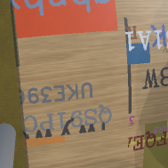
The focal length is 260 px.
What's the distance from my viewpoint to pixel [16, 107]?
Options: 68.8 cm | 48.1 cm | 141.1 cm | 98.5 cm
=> 98.5 cm
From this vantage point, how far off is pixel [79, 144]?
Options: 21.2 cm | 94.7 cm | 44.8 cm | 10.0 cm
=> 21.2 cm
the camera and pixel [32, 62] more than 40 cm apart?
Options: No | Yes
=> No
